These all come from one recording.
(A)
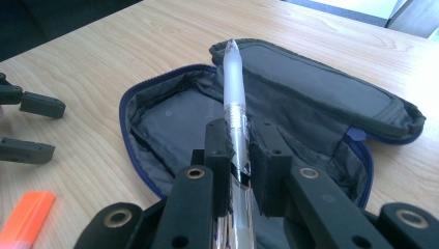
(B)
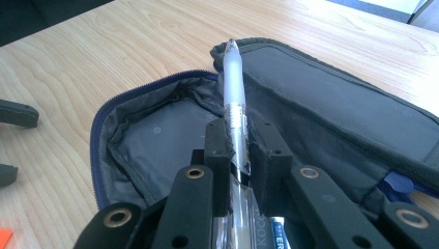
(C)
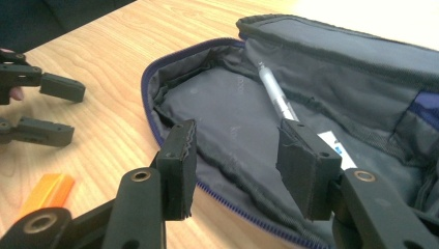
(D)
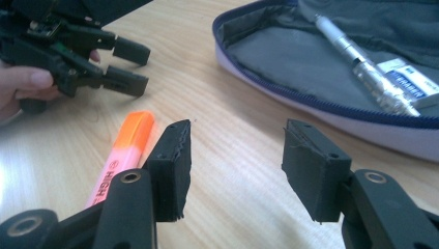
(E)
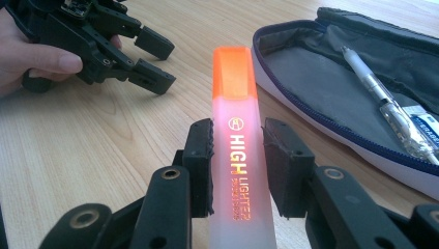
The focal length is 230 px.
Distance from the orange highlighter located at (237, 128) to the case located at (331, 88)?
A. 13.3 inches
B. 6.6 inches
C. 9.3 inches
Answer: B.
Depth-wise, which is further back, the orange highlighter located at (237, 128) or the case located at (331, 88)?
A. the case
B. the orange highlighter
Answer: A.
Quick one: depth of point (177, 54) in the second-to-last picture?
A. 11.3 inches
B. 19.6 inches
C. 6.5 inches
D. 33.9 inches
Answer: A.
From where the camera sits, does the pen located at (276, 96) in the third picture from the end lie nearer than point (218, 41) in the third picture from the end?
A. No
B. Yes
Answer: B.
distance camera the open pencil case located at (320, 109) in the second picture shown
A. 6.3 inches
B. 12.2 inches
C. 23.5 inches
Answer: A.
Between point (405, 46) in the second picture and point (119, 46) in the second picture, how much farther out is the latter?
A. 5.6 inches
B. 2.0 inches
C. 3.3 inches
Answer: B.
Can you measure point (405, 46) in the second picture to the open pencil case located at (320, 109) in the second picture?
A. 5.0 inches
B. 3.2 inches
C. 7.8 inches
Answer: C.
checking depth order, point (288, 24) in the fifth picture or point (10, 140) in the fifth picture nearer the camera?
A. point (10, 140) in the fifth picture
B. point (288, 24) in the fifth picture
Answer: A.
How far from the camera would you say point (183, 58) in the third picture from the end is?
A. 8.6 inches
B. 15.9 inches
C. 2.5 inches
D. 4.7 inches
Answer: A.
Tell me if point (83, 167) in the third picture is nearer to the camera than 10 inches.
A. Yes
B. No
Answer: A.
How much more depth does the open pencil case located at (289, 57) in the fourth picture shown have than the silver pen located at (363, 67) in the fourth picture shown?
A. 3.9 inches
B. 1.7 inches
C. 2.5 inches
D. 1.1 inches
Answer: B.
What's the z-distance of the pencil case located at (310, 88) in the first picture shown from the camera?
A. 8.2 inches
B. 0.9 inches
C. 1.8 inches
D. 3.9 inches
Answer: A.
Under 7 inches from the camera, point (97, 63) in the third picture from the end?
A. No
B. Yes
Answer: A.
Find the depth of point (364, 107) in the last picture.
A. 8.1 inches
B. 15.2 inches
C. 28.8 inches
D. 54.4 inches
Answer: A.
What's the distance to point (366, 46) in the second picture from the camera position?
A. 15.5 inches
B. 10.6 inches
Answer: B.
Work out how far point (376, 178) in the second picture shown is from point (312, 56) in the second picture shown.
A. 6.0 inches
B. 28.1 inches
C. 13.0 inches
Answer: A.
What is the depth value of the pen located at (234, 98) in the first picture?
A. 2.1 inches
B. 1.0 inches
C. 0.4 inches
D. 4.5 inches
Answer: D.
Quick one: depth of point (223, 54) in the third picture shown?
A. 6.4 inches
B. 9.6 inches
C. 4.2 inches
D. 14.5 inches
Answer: B.
